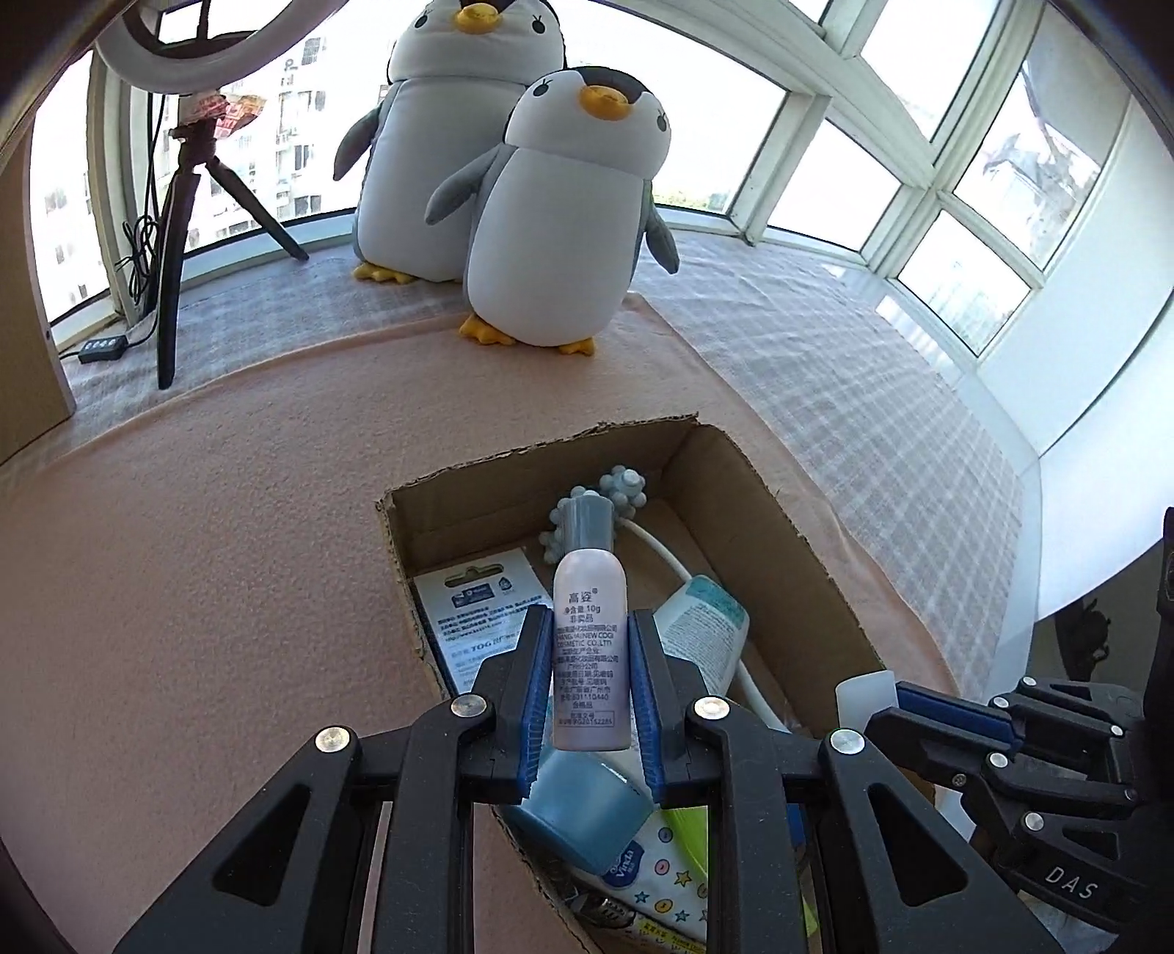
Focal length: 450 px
**From the camera, how far is the box seen at <711, 508>? Use cm.**
roughly 24 cm

**Let's figure out how wide the bottle seen at <593, 704> is. Use cm.**
roughly 2 cm

**What distance separates the bottle seen at <593, 704> from the camera? Use cm.**
roughly 10 cm

